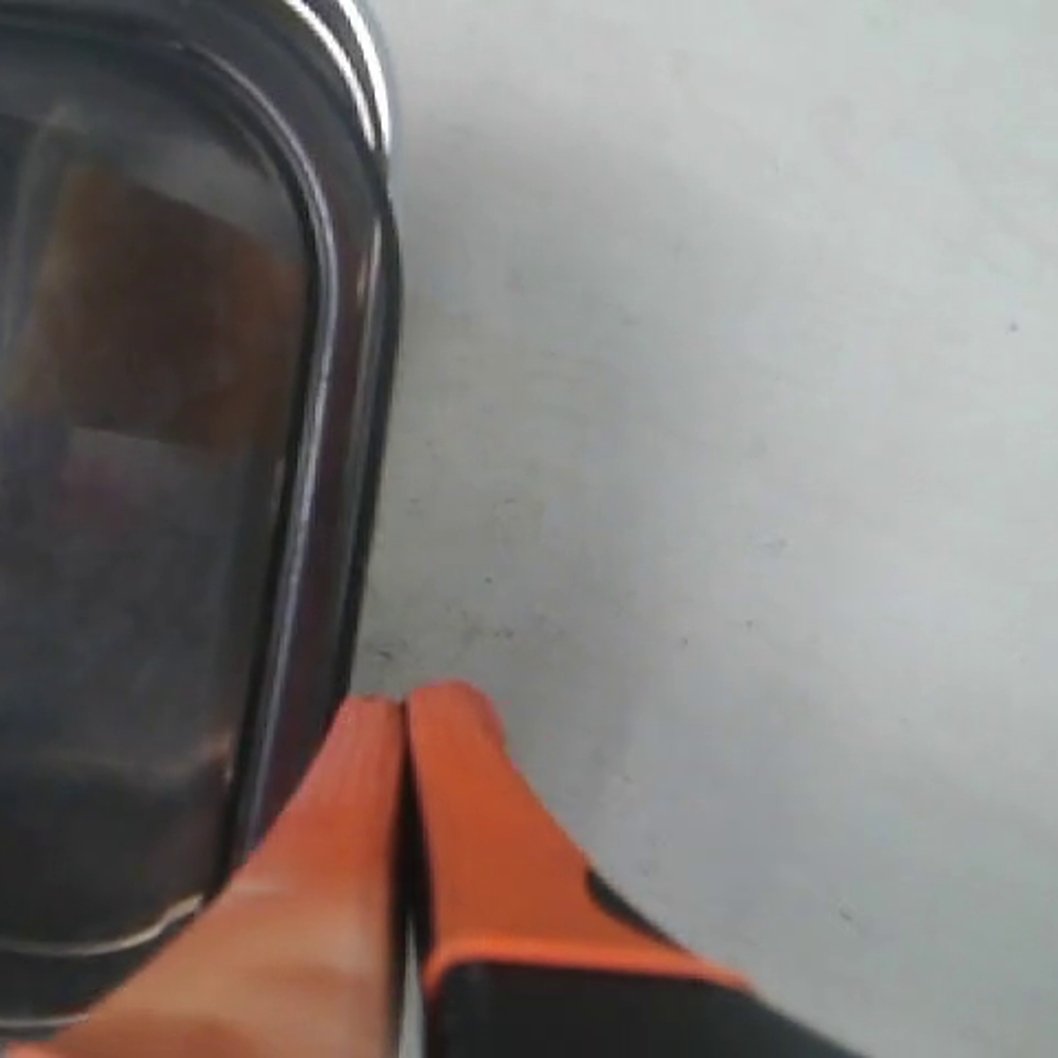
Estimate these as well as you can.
The estimated width of the cheese is 46 mm.
The cheese has a depth from the camera of 190 mm.
